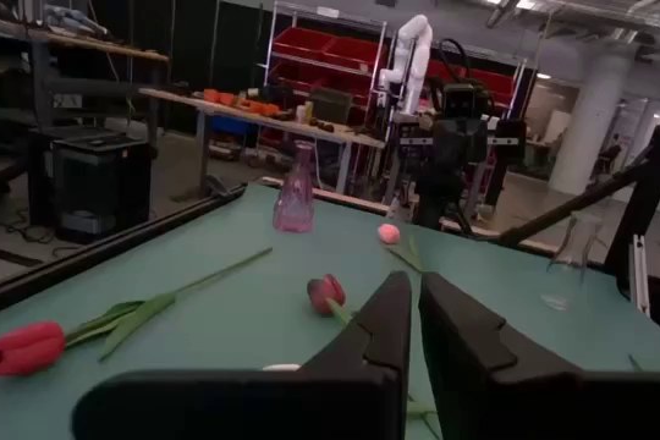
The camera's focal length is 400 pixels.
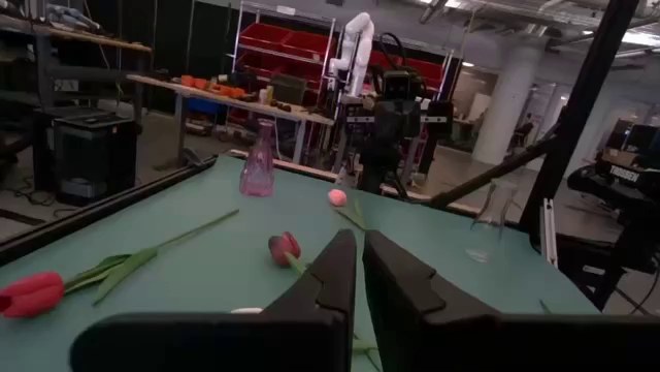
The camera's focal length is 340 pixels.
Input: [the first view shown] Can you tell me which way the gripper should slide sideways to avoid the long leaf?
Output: right
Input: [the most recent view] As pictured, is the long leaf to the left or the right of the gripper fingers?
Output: left
